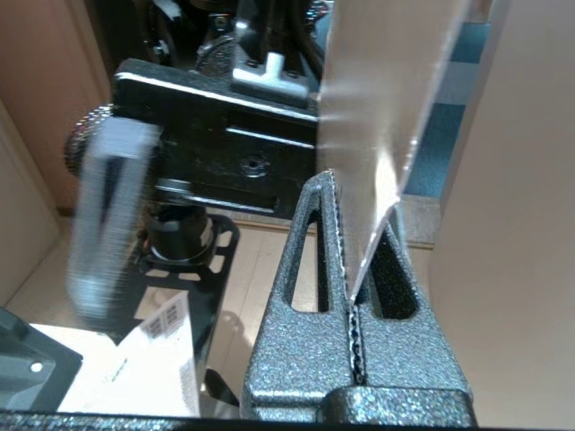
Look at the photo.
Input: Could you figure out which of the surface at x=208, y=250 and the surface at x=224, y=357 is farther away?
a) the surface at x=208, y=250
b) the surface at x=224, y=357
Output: b
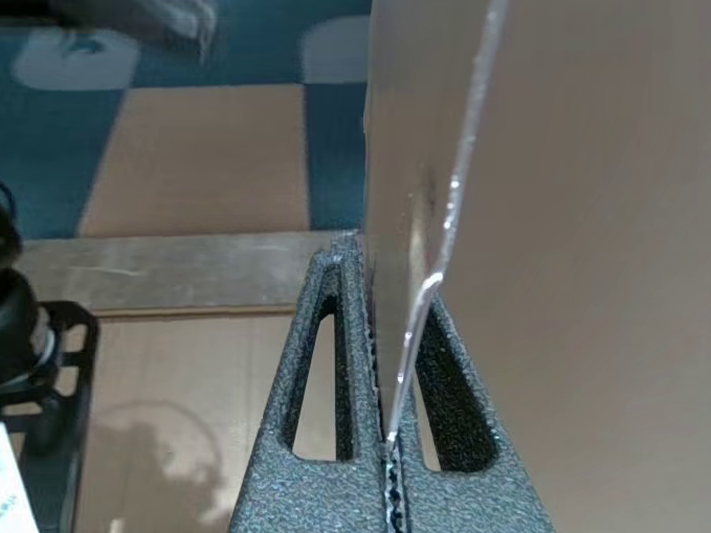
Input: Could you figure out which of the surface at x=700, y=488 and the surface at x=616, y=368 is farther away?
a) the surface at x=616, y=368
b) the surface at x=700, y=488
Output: a
